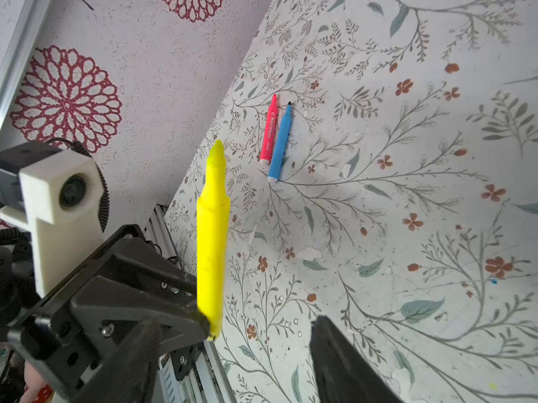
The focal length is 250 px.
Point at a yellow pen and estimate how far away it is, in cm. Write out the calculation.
Position in the image: (212, 203)
Endpoints: (197, 240), (226, 240)
Apparent span = 226 - 197 = 29 px
Actual span ≈ 1.3 cm
Depth = focal length · actual span / apparent span = 250 · 1.3 / 29 = 11.2 cm
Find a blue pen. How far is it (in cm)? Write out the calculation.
Position in the image: (279, 149)
Endpoints: (272, 181), (290, 102)
Apparent span = √((290 - 272)² + (181 - 102)²) = 81 px
Actual span ≈ 12.0 cm
Depth = focal length · actual span / apparent span = 250 · 12.0 / 81 = 37.0 cm
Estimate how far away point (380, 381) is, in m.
0.06
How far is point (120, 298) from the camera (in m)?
0.14
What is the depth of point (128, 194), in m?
0.66
